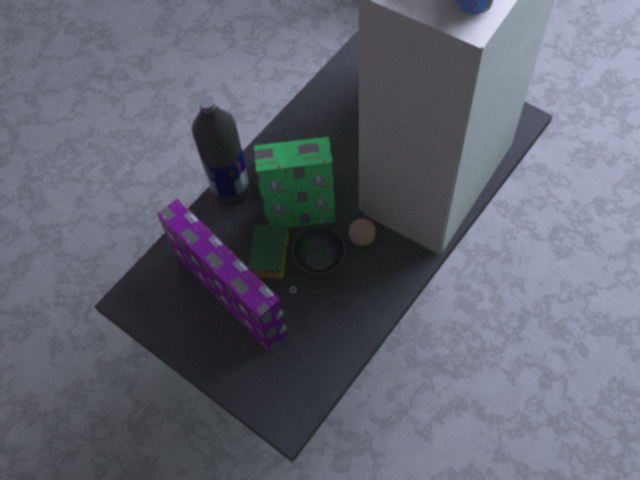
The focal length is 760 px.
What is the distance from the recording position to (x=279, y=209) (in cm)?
157.9

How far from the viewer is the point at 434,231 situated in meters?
1.54

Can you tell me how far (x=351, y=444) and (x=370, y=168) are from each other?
0.93 metres

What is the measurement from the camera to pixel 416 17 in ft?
3.57

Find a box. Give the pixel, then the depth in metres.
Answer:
[296, 182], 1.497 metres

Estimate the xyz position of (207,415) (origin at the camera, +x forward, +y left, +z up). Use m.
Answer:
(2.149, 0.317, -0.494)

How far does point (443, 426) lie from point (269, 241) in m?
0.85

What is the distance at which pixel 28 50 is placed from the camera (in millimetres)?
2839

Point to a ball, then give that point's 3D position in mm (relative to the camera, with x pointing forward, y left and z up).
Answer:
(362, 232), at (1575, -88, 15)

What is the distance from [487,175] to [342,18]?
1416mm

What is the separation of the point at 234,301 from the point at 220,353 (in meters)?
0.14

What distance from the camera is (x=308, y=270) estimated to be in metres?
1.58

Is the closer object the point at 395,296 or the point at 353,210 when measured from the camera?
the point at 395,296

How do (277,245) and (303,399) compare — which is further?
(277,245)

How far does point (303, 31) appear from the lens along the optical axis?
9.256ft

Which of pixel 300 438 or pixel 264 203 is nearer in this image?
pixel 300 438

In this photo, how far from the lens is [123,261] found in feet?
7.86

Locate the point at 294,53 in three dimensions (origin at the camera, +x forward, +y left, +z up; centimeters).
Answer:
(277.2, 9.3, 67.8)

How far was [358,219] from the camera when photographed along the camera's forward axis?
1.60 metres
